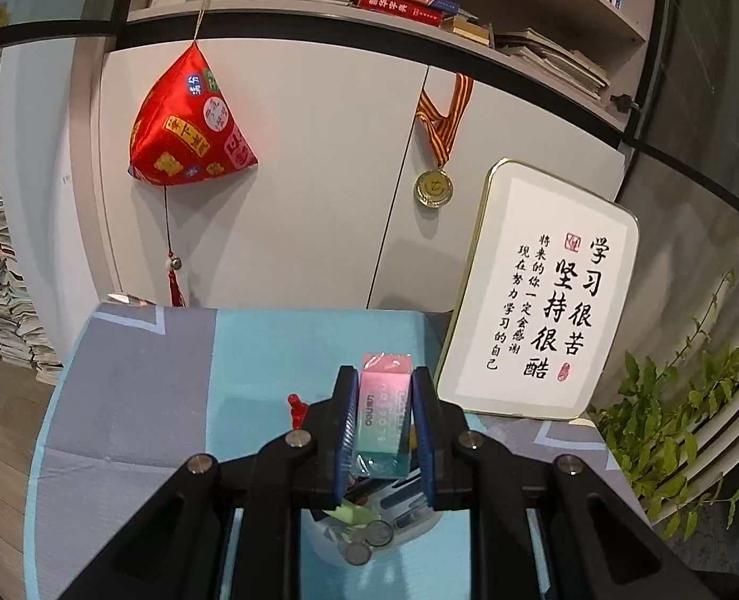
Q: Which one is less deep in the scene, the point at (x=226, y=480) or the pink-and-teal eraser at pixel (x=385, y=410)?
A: The point at (x=226, y=480)
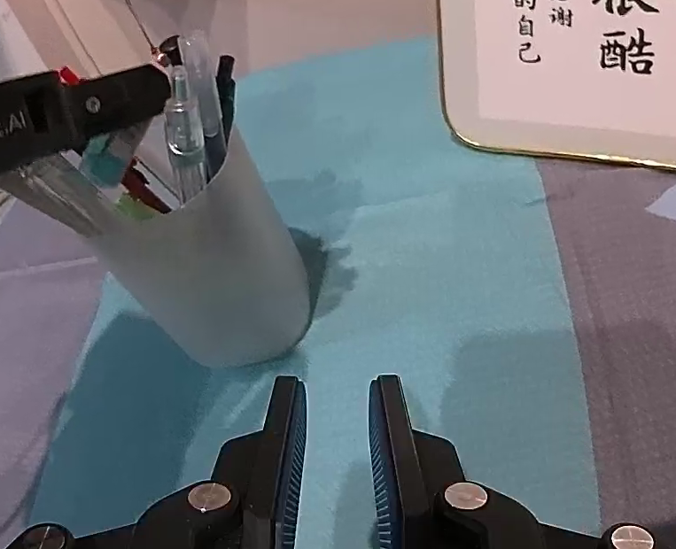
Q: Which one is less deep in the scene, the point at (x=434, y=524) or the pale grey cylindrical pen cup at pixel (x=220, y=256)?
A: The point at (x=434, y=524)
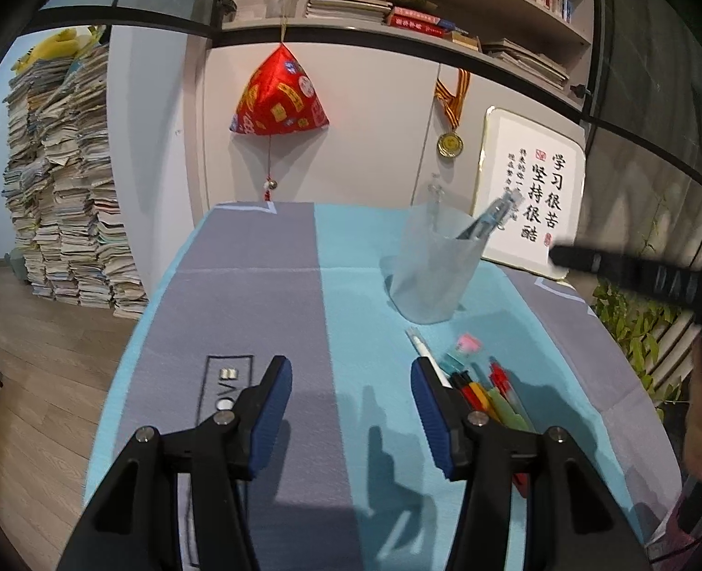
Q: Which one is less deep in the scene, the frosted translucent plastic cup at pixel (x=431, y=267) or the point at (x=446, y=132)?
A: The frosted translucent plastic cup at pixel (x=431, y=267)
